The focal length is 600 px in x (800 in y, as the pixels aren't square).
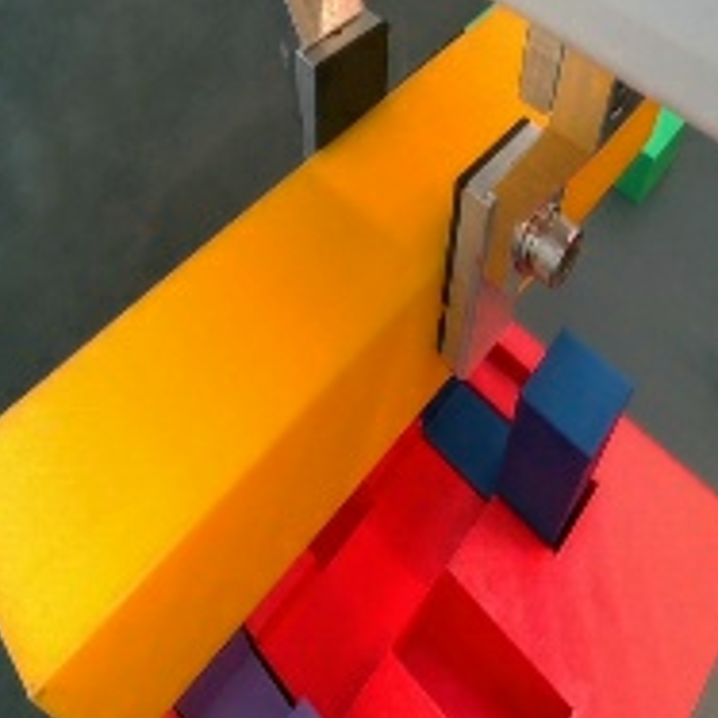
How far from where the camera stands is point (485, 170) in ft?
0.40

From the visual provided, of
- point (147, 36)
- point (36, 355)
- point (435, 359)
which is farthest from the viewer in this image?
point (147, 36)

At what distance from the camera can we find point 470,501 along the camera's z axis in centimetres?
26.6

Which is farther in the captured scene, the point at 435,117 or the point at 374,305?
the point at 435,117

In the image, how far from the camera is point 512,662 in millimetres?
235

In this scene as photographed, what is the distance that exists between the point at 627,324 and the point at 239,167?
10.06 inches

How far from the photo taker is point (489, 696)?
0.865ft

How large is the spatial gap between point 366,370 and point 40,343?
0.904 ft

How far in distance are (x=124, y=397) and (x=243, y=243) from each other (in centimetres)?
3.7

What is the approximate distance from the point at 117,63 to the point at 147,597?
1.043 feet

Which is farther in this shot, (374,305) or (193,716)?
(193,716)

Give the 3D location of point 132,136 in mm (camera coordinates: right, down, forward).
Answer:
(-134, -99, 361)

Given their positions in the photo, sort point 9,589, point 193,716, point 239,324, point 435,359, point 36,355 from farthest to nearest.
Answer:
1. point 36,355
2. point 193,716
3. point 435,359
4. point 239,324
5. point 9,589

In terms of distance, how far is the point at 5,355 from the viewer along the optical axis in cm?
32.8

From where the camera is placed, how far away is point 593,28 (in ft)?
0.21

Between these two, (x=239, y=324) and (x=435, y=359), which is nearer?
(x=239, y=324)

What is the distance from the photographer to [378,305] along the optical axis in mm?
129

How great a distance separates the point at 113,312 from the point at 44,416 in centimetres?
25.9

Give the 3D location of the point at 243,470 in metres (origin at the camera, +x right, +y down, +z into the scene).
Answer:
(-0.021, 0.015, 0.109)

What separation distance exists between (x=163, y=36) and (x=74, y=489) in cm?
31.6

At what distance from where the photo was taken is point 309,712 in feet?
0.55

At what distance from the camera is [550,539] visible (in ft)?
0.79

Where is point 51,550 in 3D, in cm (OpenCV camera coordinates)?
(-5.2, 2.5, 10.2)
